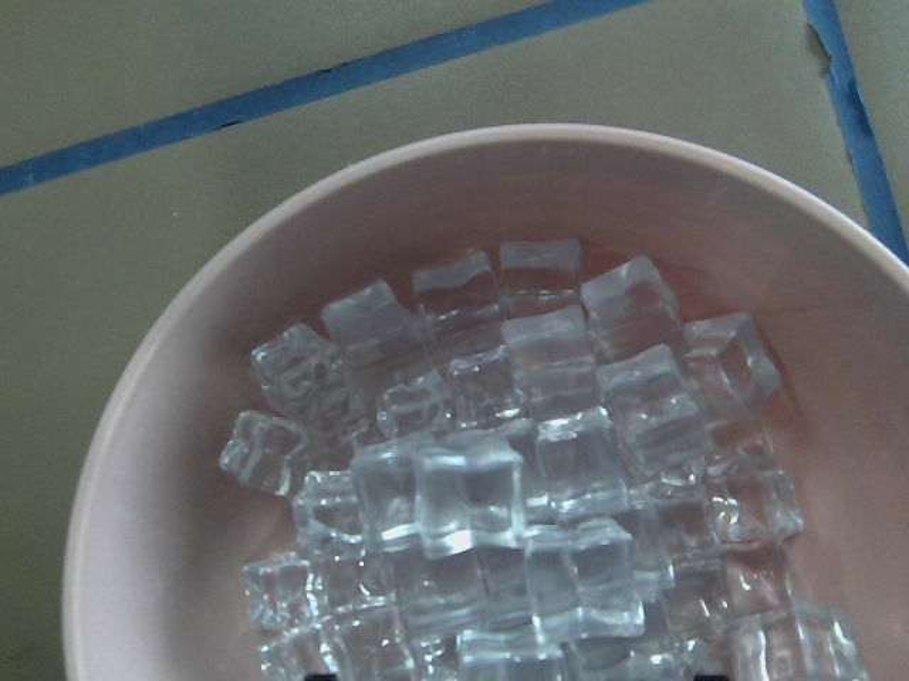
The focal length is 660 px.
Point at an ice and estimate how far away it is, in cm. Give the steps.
Position in the image: (537, 270)
Opposite edges: (499, 280), (578, 276)
Apparent size = sqrt((578 - 499)^2 + (280 - 276)^2) = 79 px
True size ≈ 2.3 cm
Distance = focal length * true size / apparent size = 660 * 2.3 / 79 = 19.2 cm
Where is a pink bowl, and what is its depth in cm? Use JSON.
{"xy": [165, 531], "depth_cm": 16.5}
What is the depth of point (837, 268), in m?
0.141
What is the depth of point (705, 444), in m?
0.179
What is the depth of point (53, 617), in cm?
24.2
